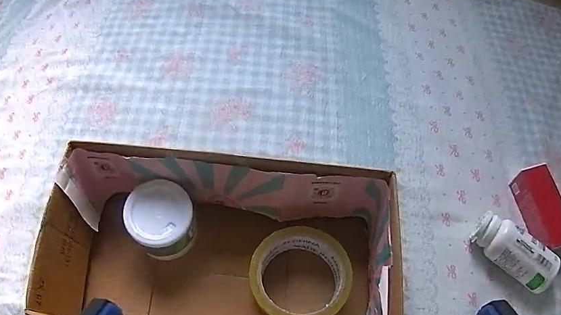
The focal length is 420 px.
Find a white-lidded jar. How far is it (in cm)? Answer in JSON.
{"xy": [158, 216], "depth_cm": 37.3}
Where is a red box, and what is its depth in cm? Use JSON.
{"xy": [543, 205], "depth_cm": 41.5}
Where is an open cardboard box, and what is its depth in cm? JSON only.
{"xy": [56, 259], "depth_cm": 33.2}
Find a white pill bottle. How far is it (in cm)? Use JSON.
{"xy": [516, 252], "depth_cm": 38.4}
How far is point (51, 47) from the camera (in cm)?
53.3
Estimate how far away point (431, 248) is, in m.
0.427
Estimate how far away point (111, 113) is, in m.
0.483
